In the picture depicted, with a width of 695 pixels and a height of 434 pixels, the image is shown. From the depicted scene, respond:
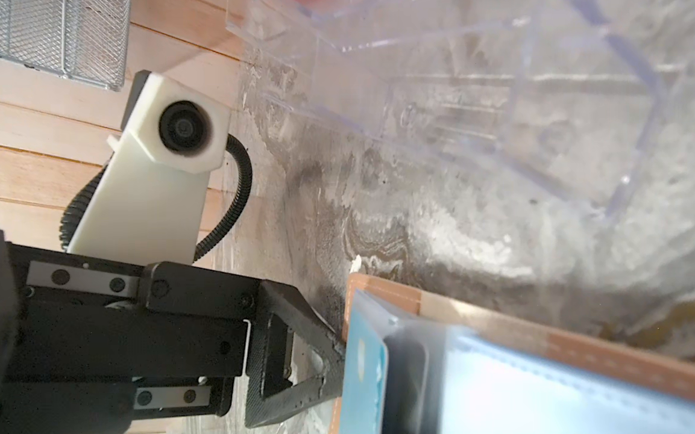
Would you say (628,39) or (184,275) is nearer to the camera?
(628,39)

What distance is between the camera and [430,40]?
138 mm

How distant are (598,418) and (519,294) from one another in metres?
0.030

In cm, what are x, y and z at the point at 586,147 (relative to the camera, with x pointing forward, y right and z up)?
(7.8, 4.7, 1.2)

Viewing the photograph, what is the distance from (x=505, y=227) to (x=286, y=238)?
0.187m

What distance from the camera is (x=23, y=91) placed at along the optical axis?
0.564 metres

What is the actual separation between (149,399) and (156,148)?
0.098 meters

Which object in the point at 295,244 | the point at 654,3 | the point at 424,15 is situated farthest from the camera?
the point at 295,244

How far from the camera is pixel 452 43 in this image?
12.6cm

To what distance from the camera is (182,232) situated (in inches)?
7.22

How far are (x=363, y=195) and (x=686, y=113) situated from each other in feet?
0.378

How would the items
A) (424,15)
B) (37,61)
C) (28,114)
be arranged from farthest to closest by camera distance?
(28,114)
(37,61)
(424,15)

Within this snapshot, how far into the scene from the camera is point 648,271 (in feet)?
0.206

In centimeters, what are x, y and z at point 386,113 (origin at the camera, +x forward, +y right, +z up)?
(15.7, 1.5, 3.5)

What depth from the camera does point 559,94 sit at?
8.6cm

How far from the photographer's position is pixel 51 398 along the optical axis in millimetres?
138

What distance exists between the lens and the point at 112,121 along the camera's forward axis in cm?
60.2

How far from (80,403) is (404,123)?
0.146 metres

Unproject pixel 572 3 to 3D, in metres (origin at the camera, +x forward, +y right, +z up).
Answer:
(0.087, 0.048, 0.041)

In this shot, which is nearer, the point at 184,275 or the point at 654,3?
the point at 654,3

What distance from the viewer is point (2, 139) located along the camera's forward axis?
56.4cm

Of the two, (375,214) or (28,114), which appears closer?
(375,214)

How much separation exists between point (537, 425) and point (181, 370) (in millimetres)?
152
